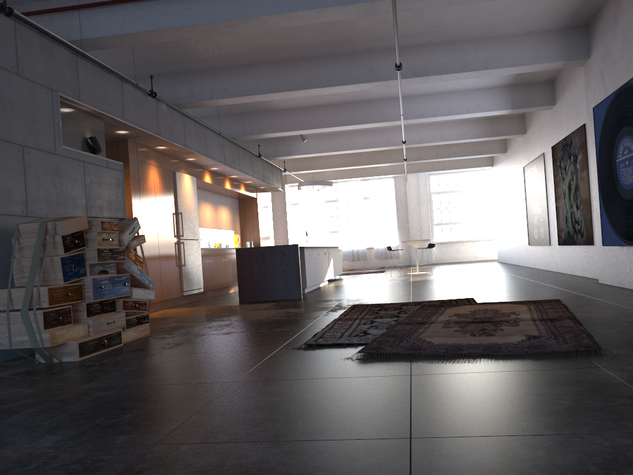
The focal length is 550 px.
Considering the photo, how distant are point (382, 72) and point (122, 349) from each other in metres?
5.94

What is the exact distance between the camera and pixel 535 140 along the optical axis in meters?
13.2

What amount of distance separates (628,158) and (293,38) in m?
4.95

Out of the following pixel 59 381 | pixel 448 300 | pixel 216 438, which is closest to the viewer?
pixel 216 438

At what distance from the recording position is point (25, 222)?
17.5ft

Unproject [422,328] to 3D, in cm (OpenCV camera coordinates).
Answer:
(75, 72, 496)

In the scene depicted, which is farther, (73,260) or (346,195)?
(346,195)

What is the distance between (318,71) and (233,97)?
148 cm

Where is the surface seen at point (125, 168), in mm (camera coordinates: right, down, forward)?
(-3284, -1241, 8398)

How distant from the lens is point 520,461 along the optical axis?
192 centimetres

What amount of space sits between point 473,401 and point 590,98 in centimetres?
733

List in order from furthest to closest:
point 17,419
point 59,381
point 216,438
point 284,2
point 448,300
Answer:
1. point 448,300
2. point 284,2
3. point 59,381
4. point 17,419
5. point 216,438

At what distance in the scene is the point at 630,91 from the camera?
6.95 metres

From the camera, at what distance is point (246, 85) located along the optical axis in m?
9.12

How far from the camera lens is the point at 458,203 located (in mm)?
22968

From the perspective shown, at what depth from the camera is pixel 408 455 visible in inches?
80.7

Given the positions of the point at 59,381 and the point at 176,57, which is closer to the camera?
the point at 59,381

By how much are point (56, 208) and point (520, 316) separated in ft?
16.1

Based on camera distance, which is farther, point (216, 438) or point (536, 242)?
point (536, 242)

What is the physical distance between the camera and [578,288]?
26.1ft

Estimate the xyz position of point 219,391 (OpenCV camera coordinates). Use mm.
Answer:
(-717, 843, 3256)

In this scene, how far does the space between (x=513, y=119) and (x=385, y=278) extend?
208 inches

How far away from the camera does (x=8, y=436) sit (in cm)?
264
